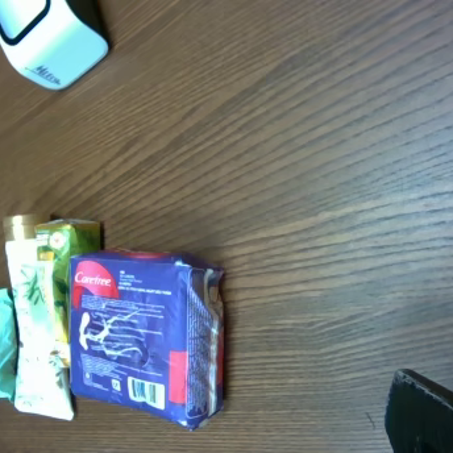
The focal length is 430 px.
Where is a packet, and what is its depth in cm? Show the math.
Pixel: (145, 295)
Endpoints: (145, 410), (148, 254)
Apparent size = sqrt((148 - 145)**2 + (410 - 254)**2) = 156 px
Physical size ~ 11.6 cm
Depth = focal length * physical size / apparent size = 430 * 11.6 / 156 = 32.0 cm
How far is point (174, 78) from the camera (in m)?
0.378
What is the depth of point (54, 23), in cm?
38.0
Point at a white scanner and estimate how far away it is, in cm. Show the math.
Pixel: (48, 30)
Endpoints: (1, 44), (107, 44)
Apparent size = 107 - 1 = 106 px
Physical size ~ 10.2 cm
Depth = focal length * physical size / apparent size = 430 * 10.2 / 106 = 41.4 cm
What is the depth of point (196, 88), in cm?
36.4
